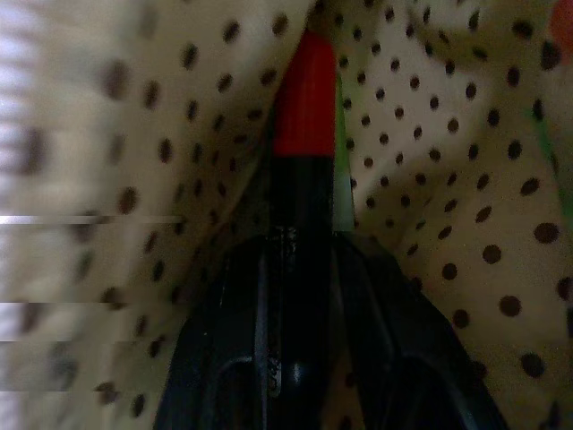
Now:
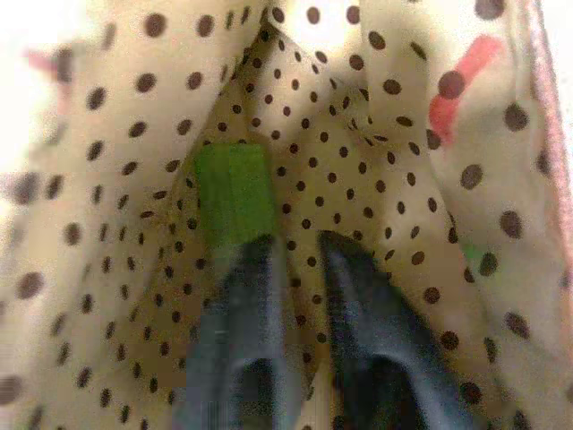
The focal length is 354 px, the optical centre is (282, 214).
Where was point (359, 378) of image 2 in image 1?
moved
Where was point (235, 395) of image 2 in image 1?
moved
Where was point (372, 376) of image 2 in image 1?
moved
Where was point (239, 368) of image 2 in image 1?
moved
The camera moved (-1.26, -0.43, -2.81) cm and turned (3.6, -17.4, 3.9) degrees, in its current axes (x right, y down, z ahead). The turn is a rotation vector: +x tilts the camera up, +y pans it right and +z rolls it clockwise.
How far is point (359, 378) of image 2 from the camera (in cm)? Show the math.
In image 1: it moved, so can't triangulate
Estimated depth ≈ 6.1 cm
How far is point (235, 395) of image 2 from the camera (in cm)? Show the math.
In image 1: it moved, so can't triangulate
Estimated depth ≈ 5.7 cm
